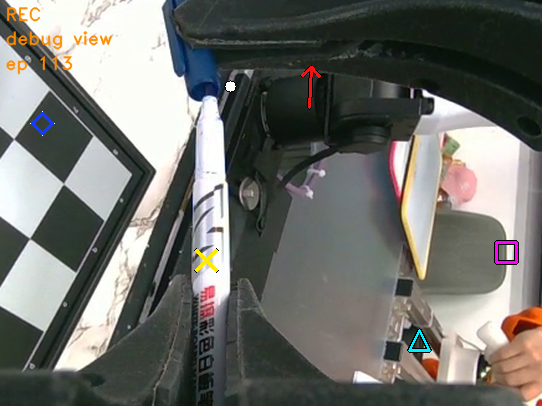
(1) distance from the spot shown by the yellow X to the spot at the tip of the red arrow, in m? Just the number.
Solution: 0.076
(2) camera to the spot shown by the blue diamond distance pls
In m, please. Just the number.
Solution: 0.247
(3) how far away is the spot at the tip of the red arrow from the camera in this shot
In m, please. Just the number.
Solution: 0.163
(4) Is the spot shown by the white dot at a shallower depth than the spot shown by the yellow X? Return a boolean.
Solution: False
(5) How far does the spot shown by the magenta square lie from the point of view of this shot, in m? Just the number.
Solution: 2.186
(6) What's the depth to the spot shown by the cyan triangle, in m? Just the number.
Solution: 0.952
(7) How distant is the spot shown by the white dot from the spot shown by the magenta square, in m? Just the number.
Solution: 2.077
